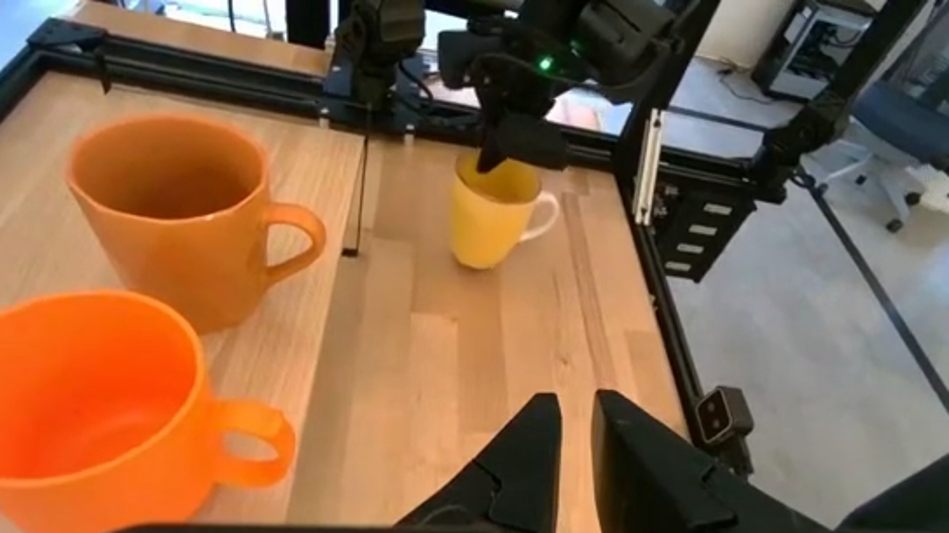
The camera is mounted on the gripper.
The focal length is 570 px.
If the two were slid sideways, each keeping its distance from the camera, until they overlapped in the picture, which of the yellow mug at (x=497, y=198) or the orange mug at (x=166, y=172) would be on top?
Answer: The orange mug.
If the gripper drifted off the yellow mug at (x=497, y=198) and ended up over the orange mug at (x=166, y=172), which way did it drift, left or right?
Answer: Left.
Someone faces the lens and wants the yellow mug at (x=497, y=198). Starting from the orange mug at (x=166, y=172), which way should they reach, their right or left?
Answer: Left.
